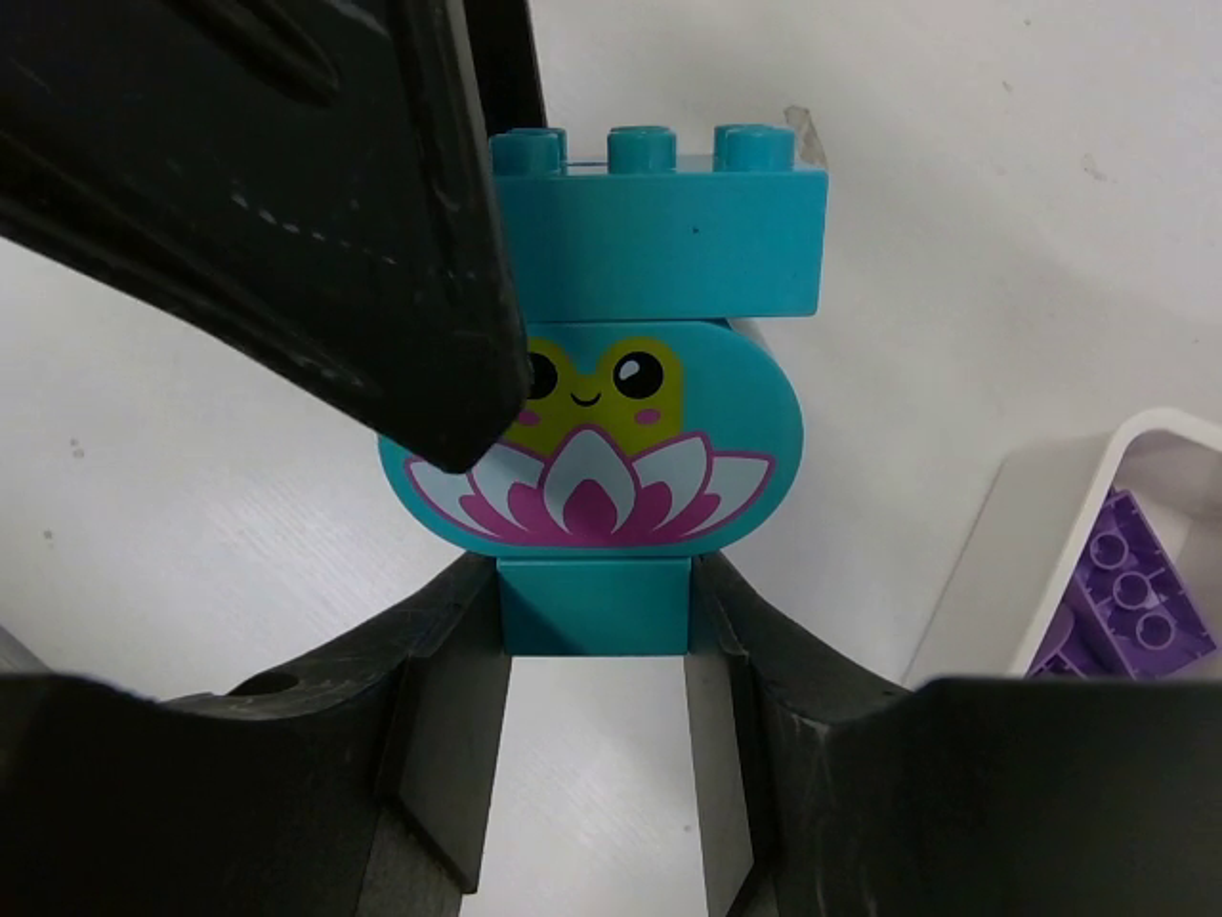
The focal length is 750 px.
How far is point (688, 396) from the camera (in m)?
0.11
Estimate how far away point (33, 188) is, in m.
0.06
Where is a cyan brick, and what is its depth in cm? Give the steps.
Location: (659, 220)
Endpoints: (658, 128), (662, 317)
Apparent span = √((662 − 658)² + (317 − 128)²) = 189 px
Real span ≈ 2.4 cm
Depth = focal length × real span / apparent span = 750 × 2.4 / 189 = 9.5 cm
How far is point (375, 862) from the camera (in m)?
0.07
